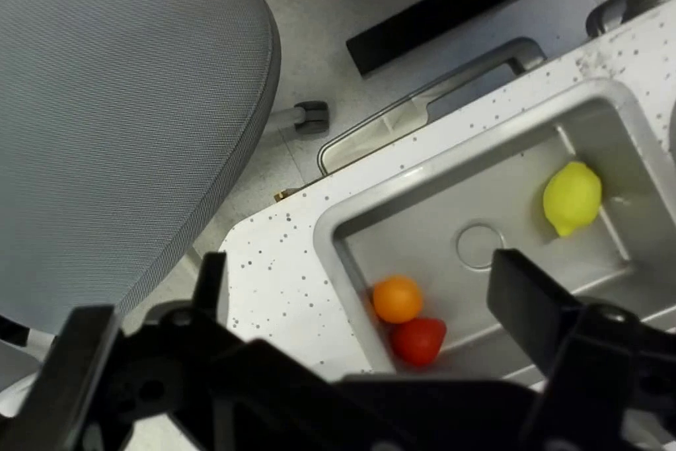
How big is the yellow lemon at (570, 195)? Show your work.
True size ≈ 4.6 cm
Edge pixels: (555, 174), (591, 223)
Size in the image = √((591 - 555)² + (223 - 174)²) = 61 px
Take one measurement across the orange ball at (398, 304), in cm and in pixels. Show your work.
True size ≈ 3.9 cm
Edge pixels: (388, 277), (405, 322)
Size in the image = √((405 - 388)² + (322 - 277)²) = 48 px
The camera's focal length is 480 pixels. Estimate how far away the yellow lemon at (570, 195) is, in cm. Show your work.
Depth = focal length × true size / size in the image = 480 × 4.6 / 61 = 36.2 cm
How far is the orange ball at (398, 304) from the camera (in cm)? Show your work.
Depth = focal length × true size / size in the image = 480 × 3.9 / 48 = 39.0 cm
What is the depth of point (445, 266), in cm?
41.8
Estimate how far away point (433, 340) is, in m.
0.39
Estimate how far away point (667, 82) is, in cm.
33.1
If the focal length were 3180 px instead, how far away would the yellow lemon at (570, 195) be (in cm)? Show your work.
Depth = focal length × true size / size in the image = 3180 × 4.6 / 61 = 239.8 cm
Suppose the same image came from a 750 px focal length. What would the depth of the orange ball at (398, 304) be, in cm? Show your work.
Depth = focal length × true size / size in the image = 750 × 3.9 / 48 = 60.9 cm
